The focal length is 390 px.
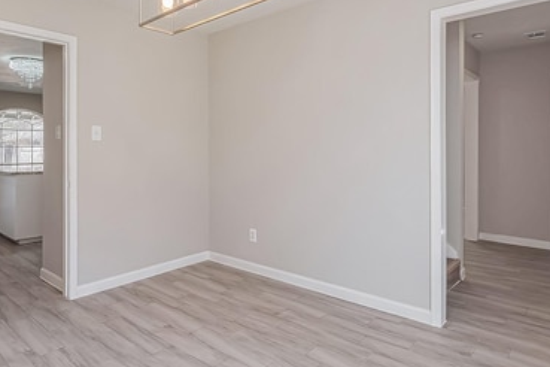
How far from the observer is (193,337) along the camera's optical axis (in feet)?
8.70

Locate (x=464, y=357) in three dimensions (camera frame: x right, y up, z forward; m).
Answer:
(1.09, -1.01, 2.56)

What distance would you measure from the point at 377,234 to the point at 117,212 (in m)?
2.24

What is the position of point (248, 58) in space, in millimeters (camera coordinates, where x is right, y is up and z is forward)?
(-289, 1270, 3839)

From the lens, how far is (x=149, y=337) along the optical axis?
2.63m

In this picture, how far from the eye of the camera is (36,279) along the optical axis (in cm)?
360

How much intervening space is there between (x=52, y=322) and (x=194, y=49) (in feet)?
9.37

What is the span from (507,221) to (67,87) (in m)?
5.47

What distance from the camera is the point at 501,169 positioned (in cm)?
550

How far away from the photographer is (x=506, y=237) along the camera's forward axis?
5.53 meters

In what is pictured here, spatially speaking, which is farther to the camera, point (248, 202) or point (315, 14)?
point (248, 202)

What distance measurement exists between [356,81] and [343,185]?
0.85m

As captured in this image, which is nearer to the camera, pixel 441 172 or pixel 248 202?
pixel 441 172

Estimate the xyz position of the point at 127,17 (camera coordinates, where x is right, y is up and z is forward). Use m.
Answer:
(-1.37, 1.54, 3.36)

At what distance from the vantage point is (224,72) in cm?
407

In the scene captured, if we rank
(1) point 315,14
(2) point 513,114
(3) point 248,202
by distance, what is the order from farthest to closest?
(2) point 513,114
(3) point 248,202
(1) point 315,14

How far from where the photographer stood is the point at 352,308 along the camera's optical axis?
3.23 metres

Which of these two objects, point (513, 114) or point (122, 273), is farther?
point (513, 114)

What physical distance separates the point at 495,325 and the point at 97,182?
3.23 meters

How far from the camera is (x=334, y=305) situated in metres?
3.28

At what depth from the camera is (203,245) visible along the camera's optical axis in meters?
4.35

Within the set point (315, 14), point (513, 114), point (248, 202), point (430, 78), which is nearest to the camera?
point (430, 78)

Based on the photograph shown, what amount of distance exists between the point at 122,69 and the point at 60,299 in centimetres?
205
